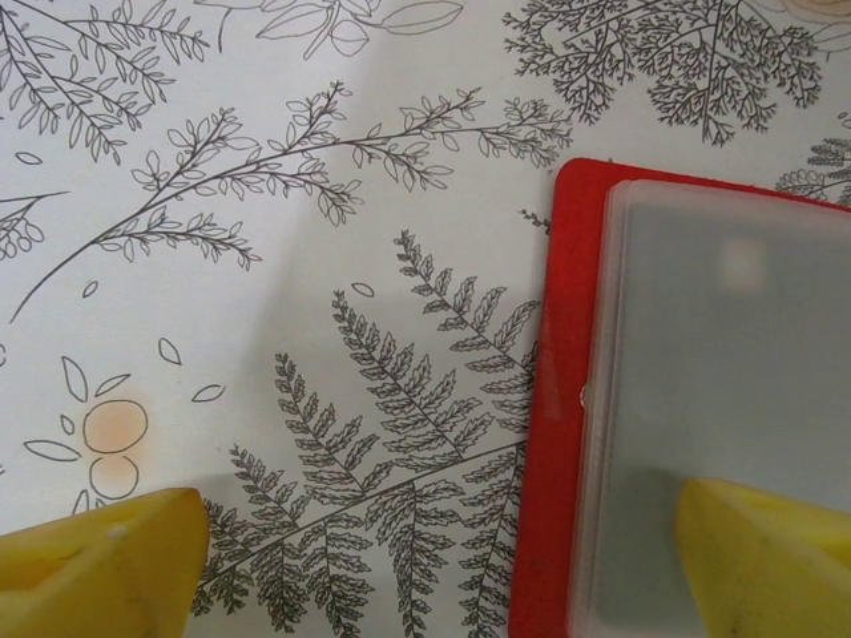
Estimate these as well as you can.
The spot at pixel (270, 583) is 0.0 cm above the table.
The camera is 11.2 cm above the table.
